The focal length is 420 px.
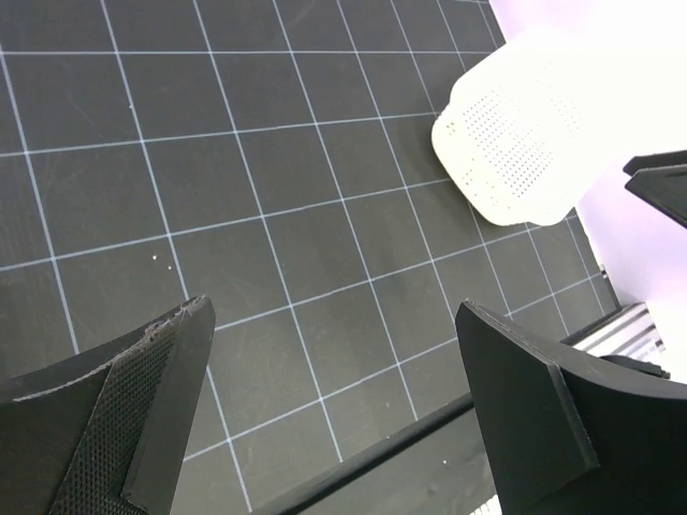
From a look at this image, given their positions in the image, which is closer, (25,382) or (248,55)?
(25,382)

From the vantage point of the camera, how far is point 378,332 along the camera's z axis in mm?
515

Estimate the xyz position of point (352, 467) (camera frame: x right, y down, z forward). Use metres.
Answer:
(0.009, 0.228, 0.461)

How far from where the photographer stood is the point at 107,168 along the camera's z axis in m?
0.428

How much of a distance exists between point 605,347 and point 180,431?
74.6 cm

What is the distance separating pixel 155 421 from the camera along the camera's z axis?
0.339 ft

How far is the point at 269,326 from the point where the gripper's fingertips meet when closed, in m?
0.324

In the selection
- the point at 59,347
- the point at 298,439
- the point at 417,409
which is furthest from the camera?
the point at 417,409

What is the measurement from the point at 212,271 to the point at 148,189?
10.9 cm

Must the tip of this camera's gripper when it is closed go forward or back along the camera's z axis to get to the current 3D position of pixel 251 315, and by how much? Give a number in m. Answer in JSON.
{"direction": "forward", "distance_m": 0.304}

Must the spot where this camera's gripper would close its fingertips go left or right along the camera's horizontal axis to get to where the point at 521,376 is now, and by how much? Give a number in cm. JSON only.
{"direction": "right", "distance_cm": 4.5}

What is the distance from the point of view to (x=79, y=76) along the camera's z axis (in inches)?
17.26

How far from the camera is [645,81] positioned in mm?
679

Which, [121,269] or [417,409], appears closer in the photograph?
[121,269]

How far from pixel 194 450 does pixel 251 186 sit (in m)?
0.285

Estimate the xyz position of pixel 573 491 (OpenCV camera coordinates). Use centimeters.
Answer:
(4.4, 4.4, 7.9)

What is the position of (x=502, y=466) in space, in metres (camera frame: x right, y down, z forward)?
(0.042, 0.055, 0.111)

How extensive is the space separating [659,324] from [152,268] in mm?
844

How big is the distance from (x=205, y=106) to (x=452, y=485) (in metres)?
0.538

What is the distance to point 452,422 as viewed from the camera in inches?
20.79

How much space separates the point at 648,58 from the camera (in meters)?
0.668

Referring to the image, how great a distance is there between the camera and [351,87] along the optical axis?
23.34 inches

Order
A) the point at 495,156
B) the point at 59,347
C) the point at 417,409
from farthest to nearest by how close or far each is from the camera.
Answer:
1. the point at 495,156
2. the point at 417,409
3. the point at 59,347

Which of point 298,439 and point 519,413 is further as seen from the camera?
point 298,439

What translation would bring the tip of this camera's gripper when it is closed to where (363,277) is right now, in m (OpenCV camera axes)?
(0.027, 0.003, 0.375)

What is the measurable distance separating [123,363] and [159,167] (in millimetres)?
407

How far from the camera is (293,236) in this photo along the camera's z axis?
498mm
